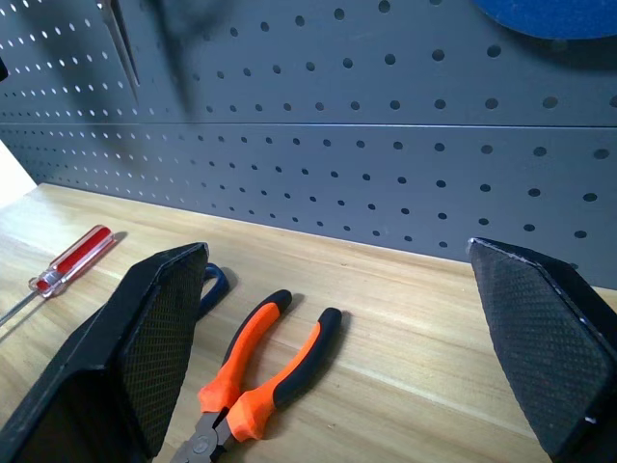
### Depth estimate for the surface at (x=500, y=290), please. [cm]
Depth: 8.7 cm.

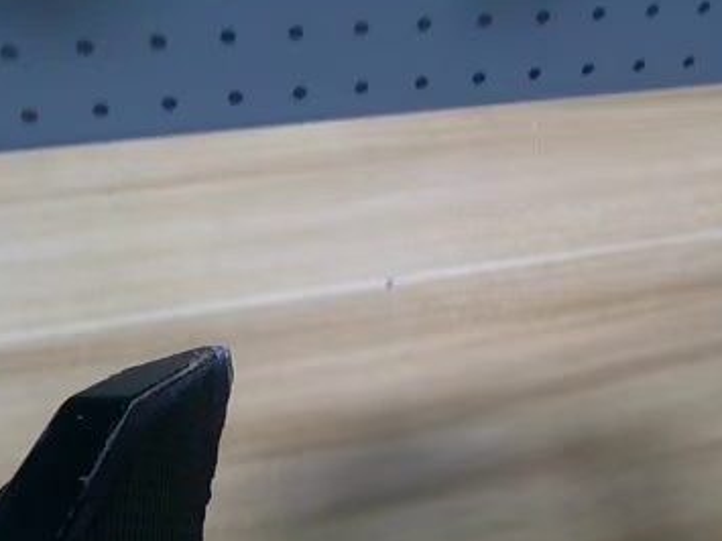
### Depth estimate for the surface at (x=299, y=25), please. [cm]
Depth: 30.3 cm.

